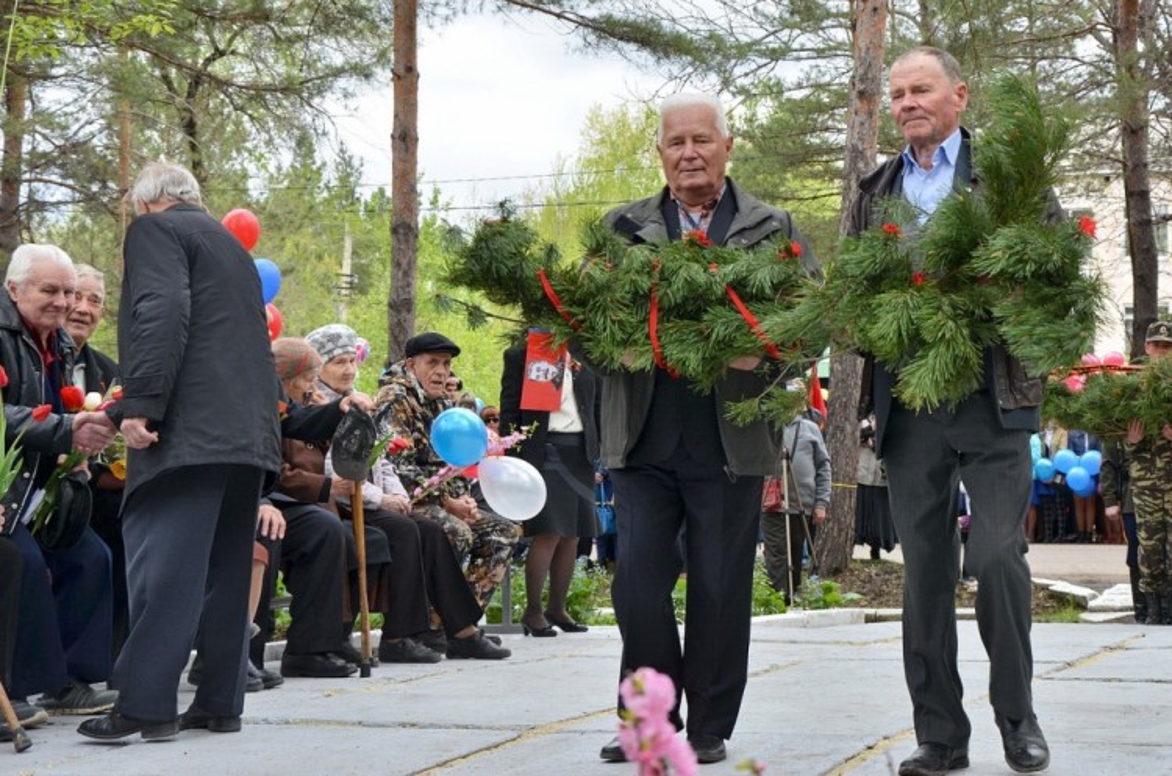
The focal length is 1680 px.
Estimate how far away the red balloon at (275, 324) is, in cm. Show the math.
Edge pixels: (272, 303), (276, 339)
Actual span: about 22.3 cm
Span in pixels = sqrt((276 - 272)^2 + (339 - 303)^2) = 36 px
Distance from the camera = focal length * actual span / span in pixels = 1680 * 22.3 / 36 = 1040.7 cm
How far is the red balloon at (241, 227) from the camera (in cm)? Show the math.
Edge pixels: (228, 212), (257, 244)
Actual span: about 26.7 cm
Span in pixels = sqrt((257 - 228)^2 + (244 - 212)^2) = 43 px
Distance from the camera = focal length * actual span / span in pixels = 1680 * 26.7 / 43 = 1043.2 cm
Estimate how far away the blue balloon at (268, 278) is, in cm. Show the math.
Edge pixels: (260, 257), (271, 303)
Actual span: about 28.4 cm
Span in pixels = sqrt((271 - 260)^2 + (303 - 257)^2) = 47 px
Distance from the camera = focal length * actual span / span in pixels = 1680 * 28.4 / 47 = 1015.1 cm
